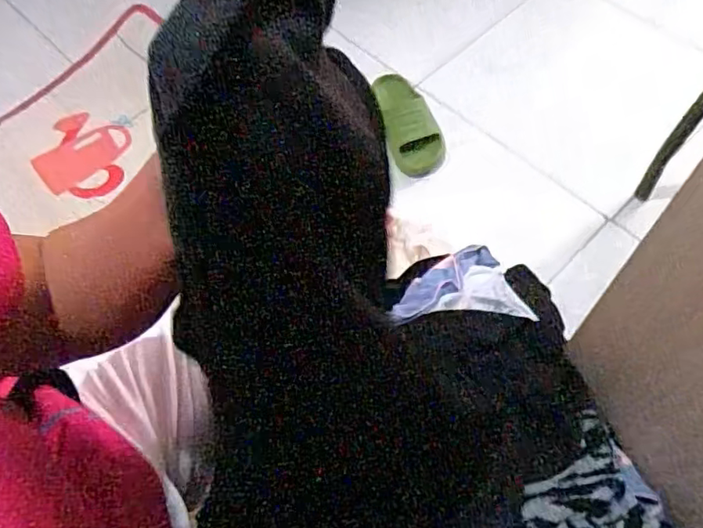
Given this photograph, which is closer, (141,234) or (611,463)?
(141,234)

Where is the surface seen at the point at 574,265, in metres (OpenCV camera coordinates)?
(0.392, 0.002, 1.015)

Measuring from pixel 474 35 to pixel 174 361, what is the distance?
113.6 centimetres

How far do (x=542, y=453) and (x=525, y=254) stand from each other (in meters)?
0.465

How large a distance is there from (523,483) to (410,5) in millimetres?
1100

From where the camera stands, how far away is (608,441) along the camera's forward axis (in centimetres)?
66.9

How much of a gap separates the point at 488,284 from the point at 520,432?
0.779 feet

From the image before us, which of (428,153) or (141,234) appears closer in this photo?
(141,234)

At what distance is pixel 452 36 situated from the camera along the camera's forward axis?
139.1 cm

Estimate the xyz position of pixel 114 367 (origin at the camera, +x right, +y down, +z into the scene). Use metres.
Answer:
(-0.230, 0.100, 0.559)

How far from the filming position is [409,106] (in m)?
1.098

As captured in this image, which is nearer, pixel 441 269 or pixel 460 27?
pixel 441 269

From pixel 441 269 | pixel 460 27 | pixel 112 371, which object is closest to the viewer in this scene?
pixel 112 371

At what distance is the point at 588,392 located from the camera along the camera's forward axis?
687 millimetres

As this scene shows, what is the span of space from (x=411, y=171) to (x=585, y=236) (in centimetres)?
34.1

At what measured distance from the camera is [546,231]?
1070mm

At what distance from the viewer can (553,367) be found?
27.53 inches

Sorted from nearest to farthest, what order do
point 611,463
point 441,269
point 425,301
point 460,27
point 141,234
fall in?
1. point 141,234
2. point 611,463
3. point 425,301
4. point 441,269
5. point 460,27

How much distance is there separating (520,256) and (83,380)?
2.499ft

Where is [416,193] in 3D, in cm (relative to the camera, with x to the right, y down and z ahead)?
(12.3, -13.4, 109.4)

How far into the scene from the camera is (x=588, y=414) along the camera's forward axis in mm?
678

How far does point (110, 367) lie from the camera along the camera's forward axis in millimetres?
559

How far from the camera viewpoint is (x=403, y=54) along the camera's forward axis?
1.447m
